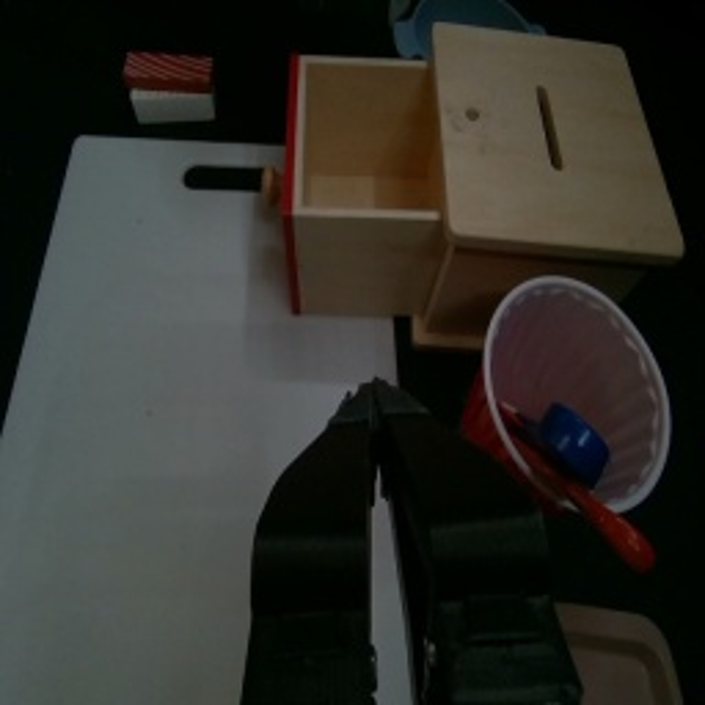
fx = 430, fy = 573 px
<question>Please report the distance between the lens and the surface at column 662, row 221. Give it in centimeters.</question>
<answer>Somewhere near 26.7 centimeters.</answer>
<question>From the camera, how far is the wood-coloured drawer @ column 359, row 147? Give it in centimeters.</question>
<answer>I'd say 35.9 centimeters.</answer>
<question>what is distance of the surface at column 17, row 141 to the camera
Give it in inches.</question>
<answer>I'd estimate 14.3 inches.</answer>
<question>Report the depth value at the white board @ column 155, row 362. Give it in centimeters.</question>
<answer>About 30.2 centimeters from the camera.</answer>
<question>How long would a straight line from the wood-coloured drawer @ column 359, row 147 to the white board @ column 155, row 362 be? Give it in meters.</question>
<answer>About 0.204 meters.</answer>
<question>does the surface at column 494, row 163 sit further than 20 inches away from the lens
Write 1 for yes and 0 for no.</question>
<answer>0</answer>
